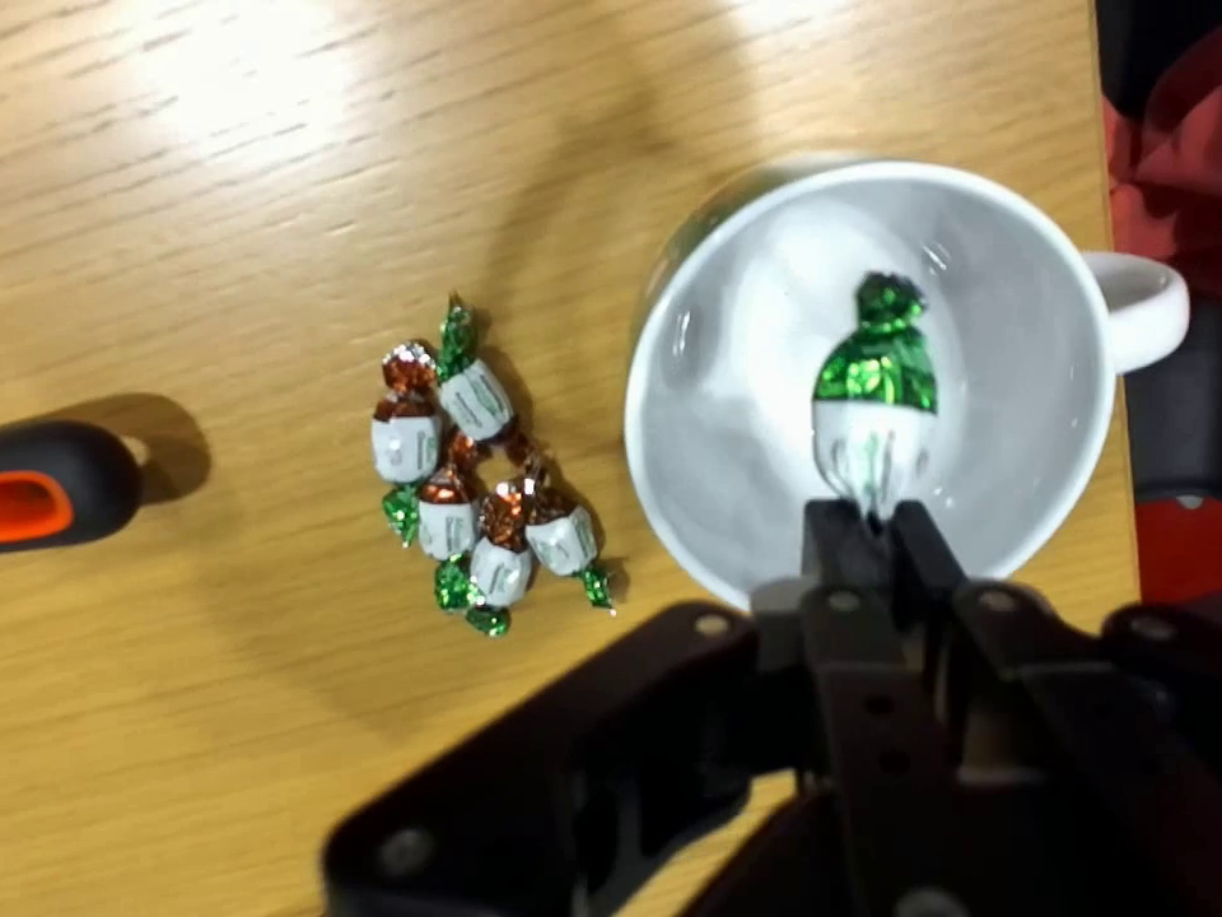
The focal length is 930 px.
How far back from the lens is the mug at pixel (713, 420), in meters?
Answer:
0.271
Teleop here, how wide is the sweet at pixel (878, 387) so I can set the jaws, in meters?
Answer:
0.024
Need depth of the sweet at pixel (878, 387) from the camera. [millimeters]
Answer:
175
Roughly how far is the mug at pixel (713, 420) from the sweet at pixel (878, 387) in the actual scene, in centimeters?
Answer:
10.1
